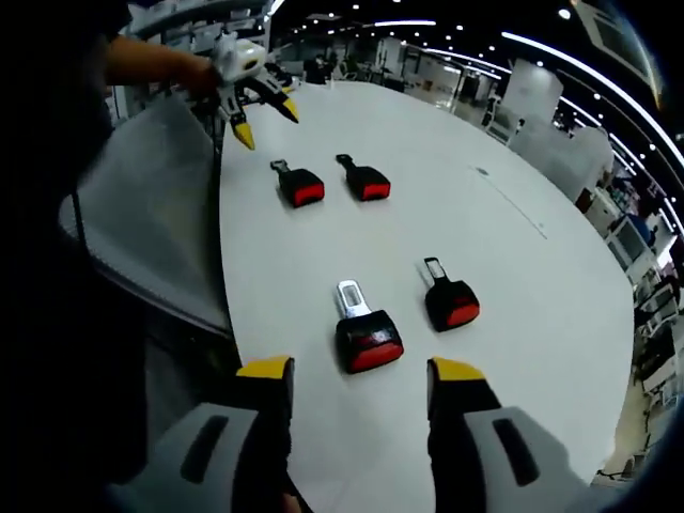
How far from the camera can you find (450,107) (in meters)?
3.84

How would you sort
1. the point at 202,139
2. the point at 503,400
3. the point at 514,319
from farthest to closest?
1. the point at 202,139
2. the point at 514,319
3. the point at 503,400

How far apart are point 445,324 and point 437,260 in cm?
9.2

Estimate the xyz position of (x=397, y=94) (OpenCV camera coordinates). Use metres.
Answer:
(0.319, -1.107, 1.177)

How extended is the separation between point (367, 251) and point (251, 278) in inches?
5.37

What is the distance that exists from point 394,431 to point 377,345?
0.264ft

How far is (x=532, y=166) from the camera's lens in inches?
30.08

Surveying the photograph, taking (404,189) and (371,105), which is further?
(371,105)

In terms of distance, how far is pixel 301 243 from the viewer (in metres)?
0.27

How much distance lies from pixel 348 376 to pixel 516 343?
8.15 inches

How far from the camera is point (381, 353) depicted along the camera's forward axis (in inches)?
6.83

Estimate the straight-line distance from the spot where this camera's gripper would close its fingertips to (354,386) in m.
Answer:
0.07

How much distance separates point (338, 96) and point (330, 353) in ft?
3.67

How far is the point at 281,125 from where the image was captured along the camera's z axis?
0.53 metres

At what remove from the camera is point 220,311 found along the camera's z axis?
0.671 feet

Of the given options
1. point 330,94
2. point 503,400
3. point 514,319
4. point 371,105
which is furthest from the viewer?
point 330,94

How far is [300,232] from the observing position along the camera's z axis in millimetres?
277

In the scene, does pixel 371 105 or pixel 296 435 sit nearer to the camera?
pixel 296 435

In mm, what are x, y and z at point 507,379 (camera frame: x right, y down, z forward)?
(174, 131, 178)

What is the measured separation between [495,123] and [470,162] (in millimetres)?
2797

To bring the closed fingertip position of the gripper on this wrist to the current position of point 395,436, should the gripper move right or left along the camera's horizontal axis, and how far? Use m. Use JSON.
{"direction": "right", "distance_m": 0.036}

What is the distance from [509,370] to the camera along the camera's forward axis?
7.31 inches

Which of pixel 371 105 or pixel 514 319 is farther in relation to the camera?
pixel 371 105

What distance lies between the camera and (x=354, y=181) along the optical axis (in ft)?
1.09

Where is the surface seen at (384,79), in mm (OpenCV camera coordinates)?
(799, -4124, 3860)

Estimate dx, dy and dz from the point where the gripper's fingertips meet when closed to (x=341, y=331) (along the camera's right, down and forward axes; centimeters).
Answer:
(-1.0, -0.2, 5.9)

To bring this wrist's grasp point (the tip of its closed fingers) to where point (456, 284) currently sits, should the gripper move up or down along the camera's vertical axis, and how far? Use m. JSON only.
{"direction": "up", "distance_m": 0.037}
